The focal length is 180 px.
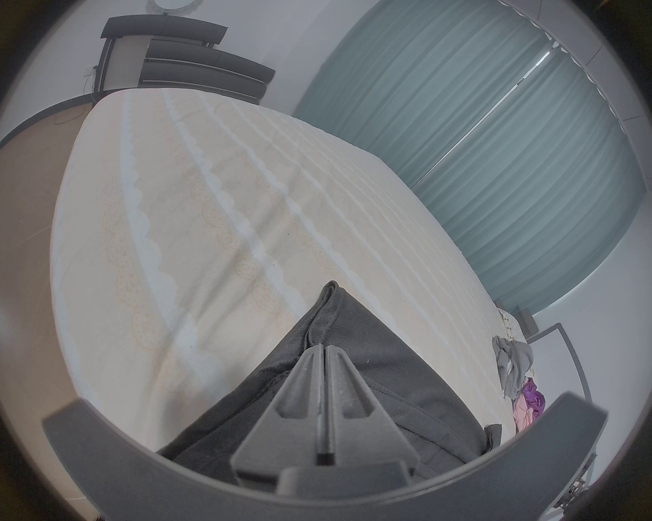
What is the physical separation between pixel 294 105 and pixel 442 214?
208.6 cm

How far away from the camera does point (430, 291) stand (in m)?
0.300

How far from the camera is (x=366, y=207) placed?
0.338 m

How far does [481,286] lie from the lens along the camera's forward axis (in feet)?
2.965

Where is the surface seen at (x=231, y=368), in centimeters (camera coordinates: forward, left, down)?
(8.5, 5.4, 6.3)

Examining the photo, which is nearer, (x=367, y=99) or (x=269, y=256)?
(x=269, y=256)

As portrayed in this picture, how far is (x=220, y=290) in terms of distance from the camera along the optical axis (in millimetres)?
106

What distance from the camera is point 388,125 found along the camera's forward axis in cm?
129.6

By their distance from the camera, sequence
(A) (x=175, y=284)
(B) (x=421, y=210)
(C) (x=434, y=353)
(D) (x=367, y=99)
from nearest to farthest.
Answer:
(A) (x=175, y=284) → (C) (x=434, y=353) → (B) (x=421, y=210) → (D) (x=367, y=99)

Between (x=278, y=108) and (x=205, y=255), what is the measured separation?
242.5cm

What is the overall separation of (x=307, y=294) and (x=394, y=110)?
1855 millimetres

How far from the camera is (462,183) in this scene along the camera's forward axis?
3.718ft

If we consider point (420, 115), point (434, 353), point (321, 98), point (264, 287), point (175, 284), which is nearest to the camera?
point (175, 284)

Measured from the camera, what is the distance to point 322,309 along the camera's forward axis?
13.5 centimetres

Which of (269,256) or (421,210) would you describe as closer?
(269,256)

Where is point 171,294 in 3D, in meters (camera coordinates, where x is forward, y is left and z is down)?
(0.085, 0.094, 0.021)

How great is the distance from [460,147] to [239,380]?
1783mm

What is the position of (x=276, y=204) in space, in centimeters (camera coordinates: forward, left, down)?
(18.8, 5.5, -6.3)

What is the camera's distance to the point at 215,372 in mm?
78

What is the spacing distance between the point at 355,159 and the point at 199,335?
65.9 cm

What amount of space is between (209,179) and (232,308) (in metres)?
0.135

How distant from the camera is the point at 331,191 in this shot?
11.31 inches

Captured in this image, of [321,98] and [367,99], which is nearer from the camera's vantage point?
[367,99]
